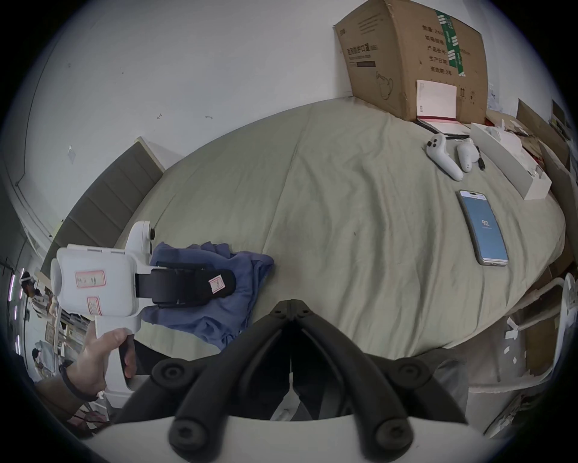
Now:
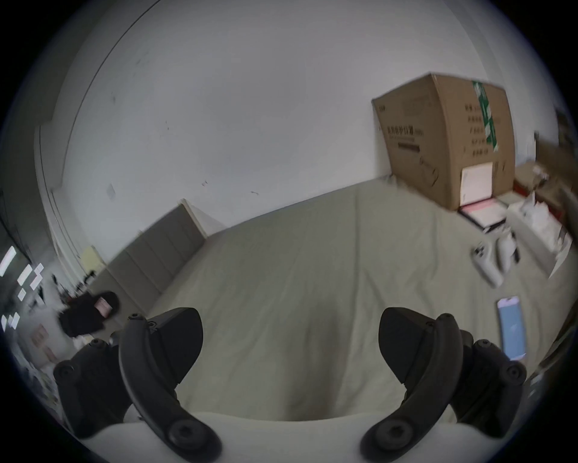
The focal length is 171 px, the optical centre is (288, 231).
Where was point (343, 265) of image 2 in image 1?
[281, 155]
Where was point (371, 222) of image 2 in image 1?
[319, 124]
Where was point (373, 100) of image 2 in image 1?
[334, 26]
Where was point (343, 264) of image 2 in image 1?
[281, 154]
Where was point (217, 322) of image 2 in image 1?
[162, 230]
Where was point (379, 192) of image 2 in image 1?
[334, 106]
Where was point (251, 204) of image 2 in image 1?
[205, 129]
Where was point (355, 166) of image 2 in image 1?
[313, 86]
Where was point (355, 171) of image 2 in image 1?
[313, 90]
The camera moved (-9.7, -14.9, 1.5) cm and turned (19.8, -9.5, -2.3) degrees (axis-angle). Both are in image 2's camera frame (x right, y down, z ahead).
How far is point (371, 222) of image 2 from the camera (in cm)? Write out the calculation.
In image 1: (319, 124)
Lens distortion: too large to triangulate
Depth by eye ~ 60.2 cm
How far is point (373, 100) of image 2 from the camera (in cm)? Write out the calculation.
In image 1: (334, 26)
Lens distortion: too large to triangulate
Depth by eye ~ 73.6 cm
